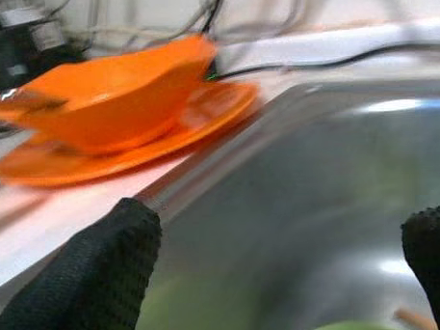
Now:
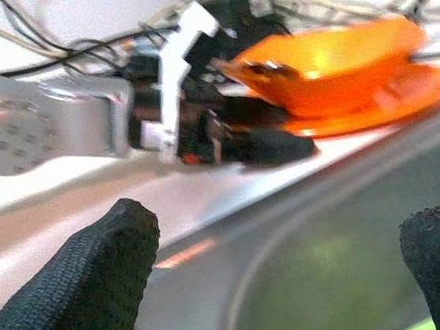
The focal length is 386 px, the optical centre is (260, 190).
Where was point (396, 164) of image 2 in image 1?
[201, 191]
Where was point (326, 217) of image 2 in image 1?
hidden
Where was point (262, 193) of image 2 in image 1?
[27, 264]
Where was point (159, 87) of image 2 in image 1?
out of view
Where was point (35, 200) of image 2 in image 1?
out of view
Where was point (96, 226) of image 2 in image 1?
on the gripper
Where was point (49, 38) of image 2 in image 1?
out of view
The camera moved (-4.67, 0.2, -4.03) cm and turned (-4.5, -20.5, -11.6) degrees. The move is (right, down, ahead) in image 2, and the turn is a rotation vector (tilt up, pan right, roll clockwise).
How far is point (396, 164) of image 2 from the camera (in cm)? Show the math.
In image 1: (201, 191)
Lens distortion: small
With the camera's turn undone = (201, 191) rotated by (4.5, 20.5, 11.6) degrees = (344, 163)
Parallax in x = 344 - 396 = -52 px
Pixels from centre = 344 - 260 = 84 px
Depth = (focal length * move right - pixels from centre * move ahead) / parallax = (386 * (-4.67) - 84 * (-4.03)) / (-52) = (-1802.62 - (-338.52)) / (-52) = -1464.1 / (-52) = 28.2 cm
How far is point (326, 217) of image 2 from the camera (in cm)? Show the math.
In image 1: hidden, so can't triangulate
Estimated depth: about 24.9 cm
